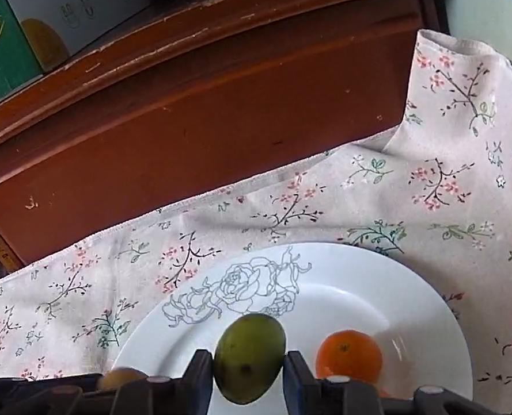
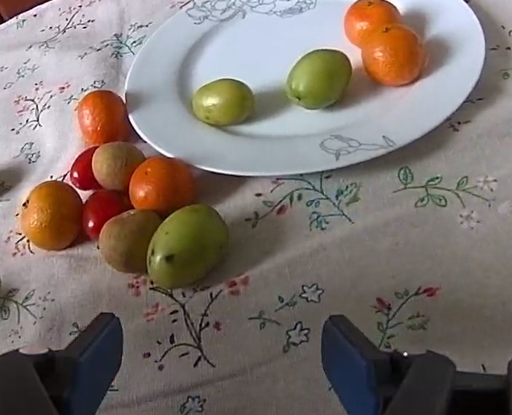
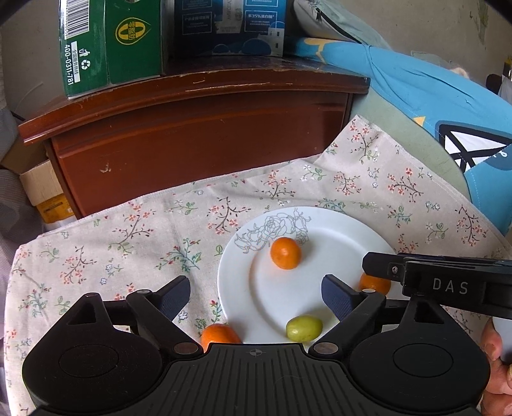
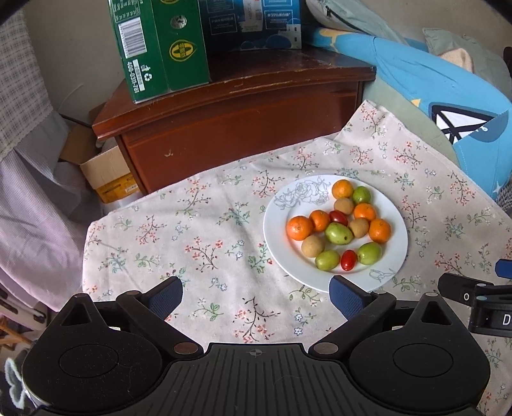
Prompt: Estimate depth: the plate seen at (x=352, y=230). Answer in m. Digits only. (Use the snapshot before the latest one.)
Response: 0.284

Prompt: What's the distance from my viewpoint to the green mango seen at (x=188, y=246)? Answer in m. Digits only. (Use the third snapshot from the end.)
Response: 0.215

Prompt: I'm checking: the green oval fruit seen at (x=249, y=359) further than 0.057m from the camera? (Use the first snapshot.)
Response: yes

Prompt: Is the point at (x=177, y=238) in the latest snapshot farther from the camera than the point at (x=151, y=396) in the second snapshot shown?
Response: yes

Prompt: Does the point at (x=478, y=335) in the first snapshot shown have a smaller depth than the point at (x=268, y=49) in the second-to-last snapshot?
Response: yes

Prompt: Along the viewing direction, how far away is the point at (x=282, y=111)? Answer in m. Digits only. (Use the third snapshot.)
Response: 0.311

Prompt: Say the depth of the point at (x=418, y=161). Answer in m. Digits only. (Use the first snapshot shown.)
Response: 0.320

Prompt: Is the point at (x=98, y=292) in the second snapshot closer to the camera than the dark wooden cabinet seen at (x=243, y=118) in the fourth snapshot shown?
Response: yes

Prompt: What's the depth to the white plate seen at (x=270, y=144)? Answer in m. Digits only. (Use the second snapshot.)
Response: 0.257

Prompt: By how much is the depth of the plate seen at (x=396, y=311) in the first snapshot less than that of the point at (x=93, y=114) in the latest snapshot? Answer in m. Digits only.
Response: 0.351

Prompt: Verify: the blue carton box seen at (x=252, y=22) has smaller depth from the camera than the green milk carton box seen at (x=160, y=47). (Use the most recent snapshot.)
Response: no

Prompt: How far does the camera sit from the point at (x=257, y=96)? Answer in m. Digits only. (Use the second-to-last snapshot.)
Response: 0.278

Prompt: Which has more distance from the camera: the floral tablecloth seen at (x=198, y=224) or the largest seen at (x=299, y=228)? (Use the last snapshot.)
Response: floral tablecloth

